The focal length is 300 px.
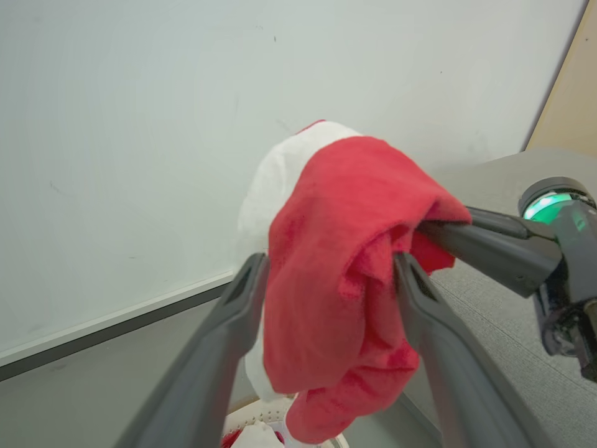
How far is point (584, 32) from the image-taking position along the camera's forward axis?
994 millimetres

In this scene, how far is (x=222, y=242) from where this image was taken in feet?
2.485

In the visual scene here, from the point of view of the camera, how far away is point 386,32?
736 millimetres

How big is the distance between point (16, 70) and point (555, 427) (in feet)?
2.757

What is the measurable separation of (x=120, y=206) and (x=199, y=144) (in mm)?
188

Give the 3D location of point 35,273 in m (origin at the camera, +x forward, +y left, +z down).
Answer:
(0.561, 0.469, 0.089)

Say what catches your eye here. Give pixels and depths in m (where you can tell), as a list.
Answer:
- seat (503, 324): 0.386 m
- cloth (336, 206)

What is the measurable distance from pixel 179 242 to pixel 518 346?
25.68 inches

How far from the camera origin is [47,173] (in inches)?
20.00

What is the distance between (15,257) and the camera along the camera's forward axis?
53.3cm

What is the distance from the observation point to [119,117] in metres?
0.529

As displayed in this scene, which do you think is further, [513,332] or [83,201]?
[83,201]

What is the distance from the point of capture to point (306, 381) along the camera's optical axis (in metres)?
0.133

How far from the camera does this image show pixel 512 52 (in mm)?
1063

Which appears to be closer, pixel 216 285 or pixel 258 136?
pixel 258 136

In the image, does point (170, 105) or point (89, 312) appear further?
point (89, 312)

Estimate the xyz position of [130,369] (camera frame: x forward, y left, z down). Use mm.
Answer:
(668, 365, 319)

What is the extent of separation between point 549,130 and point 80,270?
1595mm
